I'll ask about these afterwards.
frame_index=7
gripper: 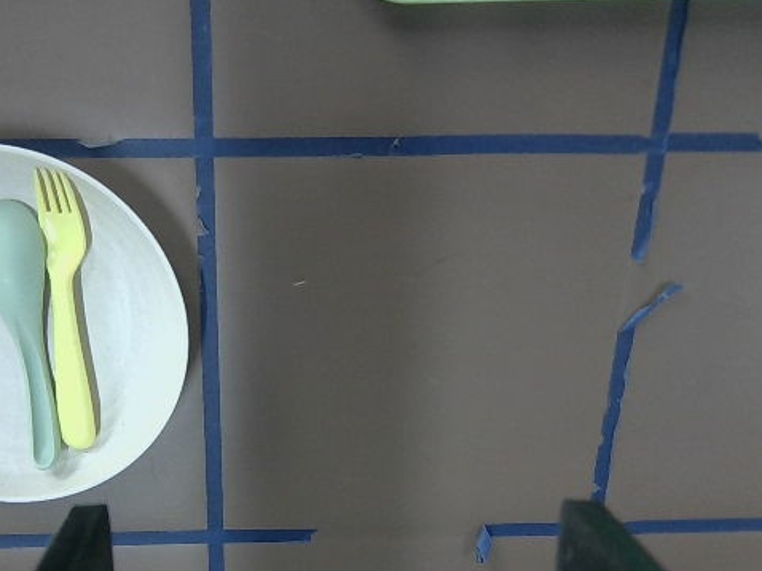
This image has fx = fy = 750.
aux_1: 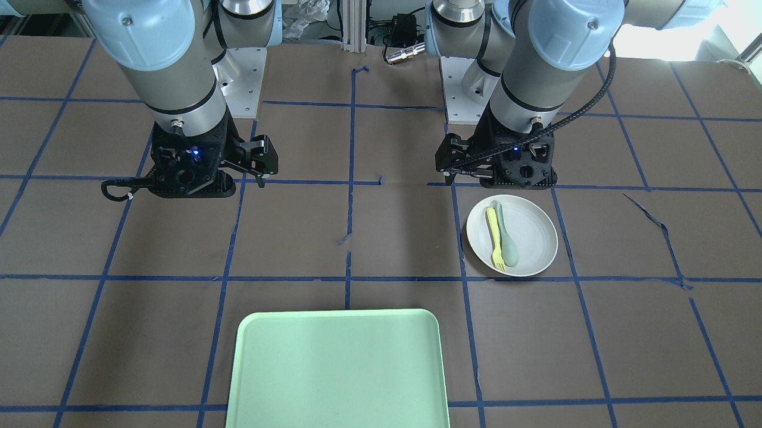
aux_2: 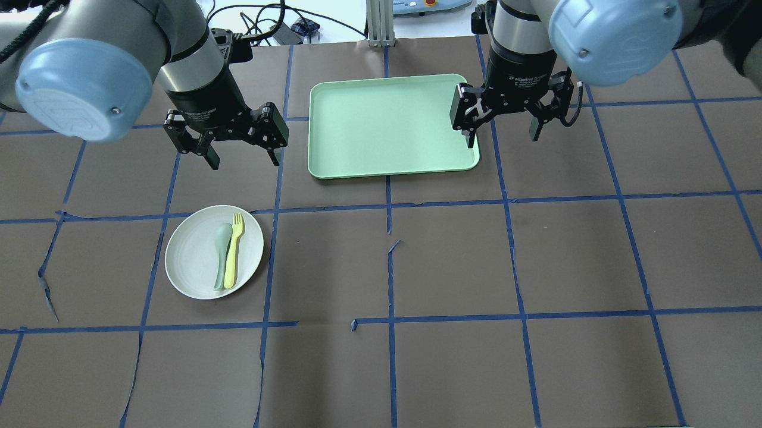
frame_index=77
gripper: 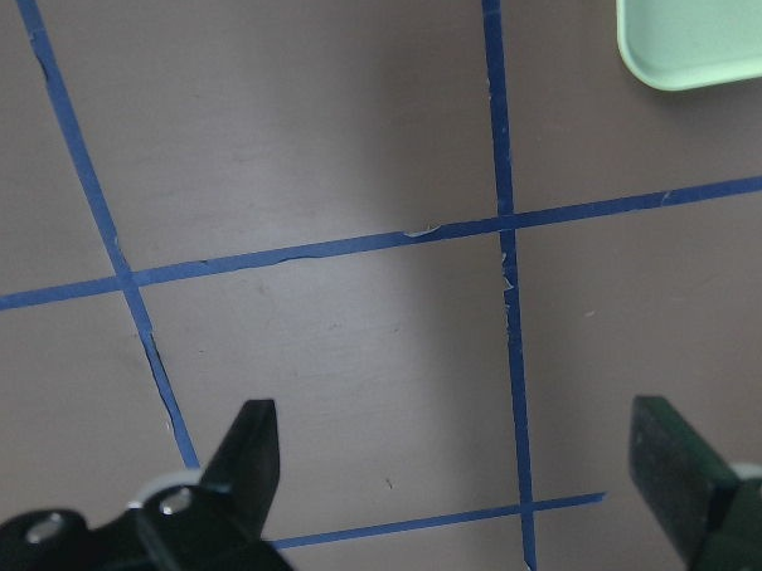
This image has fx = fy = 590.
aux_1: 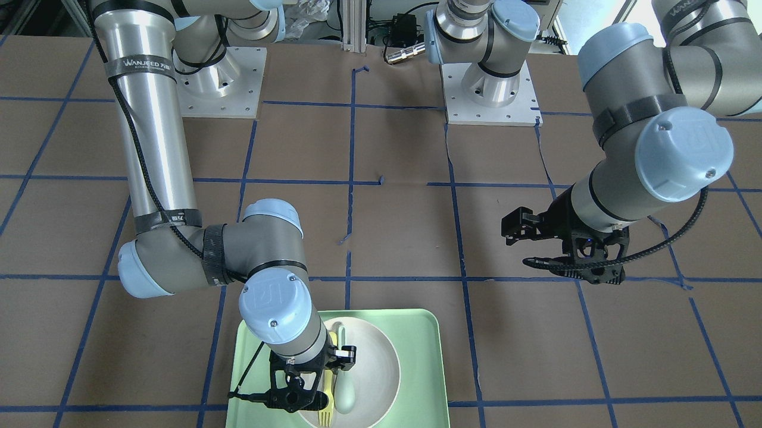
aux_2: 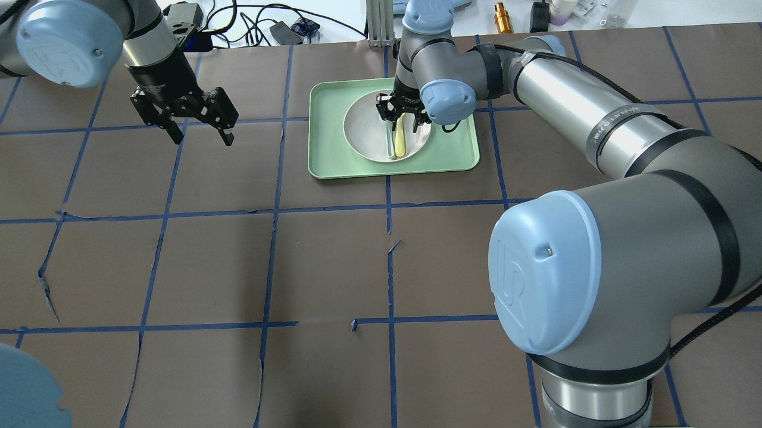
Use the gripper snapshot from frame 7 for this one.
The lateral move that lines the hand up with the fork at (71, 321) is 13 cm to the left.
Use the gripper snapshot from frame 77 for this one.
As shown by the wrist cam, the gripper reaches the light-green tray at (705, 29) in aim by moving up.
